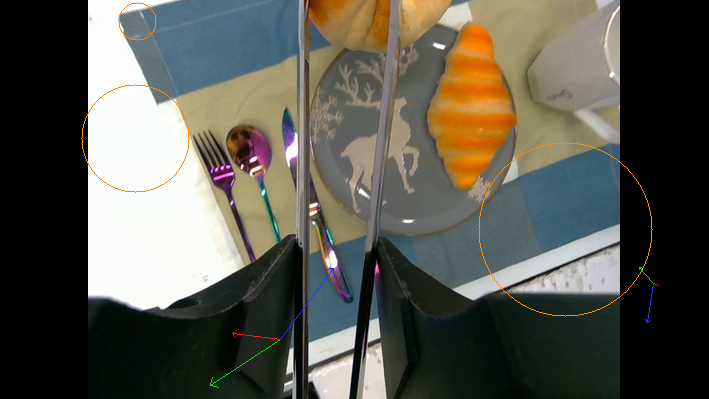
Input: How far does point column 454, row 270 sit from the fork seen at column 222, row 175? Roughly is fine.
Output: 269 millimeters.
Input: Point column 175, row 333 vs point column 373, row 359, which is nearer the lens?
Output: Point column 175, row 333.
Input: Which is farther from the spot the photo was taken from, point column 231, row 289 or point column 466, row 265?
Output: Point column 466, row 265.
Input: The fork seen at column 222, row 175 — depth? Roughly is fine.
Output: 328 millimeters.
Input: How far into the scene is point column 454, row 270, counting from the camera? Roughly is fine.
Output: 364 millimeters.
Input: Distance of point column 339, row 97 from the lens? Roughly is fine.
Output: 322 millimeters.
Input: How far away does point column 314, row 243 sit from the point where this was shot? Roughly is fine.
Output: 347 millimeters.
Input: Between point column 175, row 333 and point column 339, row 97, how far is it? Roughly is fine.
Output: 302 millimeters.
